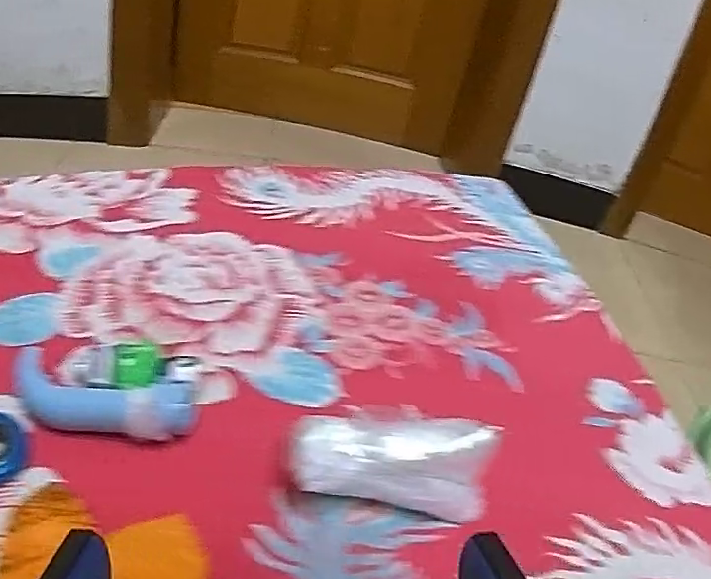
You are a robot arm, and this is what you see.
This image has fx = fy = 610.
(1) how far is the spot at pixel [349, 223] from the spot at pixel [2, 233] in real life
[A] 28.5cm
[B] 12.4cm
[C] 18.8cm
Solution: [C] 18.8cm
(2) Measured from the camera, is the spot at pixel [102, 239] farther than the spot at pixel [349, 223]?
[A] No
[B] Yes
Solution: [A] No
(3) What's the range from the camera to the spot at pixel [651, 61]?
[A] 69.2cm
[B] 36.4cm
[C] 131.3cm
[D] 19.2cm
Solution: [C] 131.3cm
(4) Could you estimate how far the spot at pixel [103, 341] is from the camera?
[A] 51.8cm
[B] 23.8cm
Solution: [B] 23.8cm
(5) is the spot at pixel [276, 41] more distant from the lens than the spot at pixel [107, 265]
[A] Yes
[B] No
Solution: [A] Yes
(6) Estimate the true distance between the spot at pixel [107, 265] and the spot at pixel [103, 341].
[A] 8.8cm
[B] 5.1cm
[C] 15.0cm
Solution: [B] 5.1cm
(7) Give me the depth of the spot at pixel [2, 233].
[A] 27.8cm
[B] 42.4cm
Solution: [A] 27.8cm
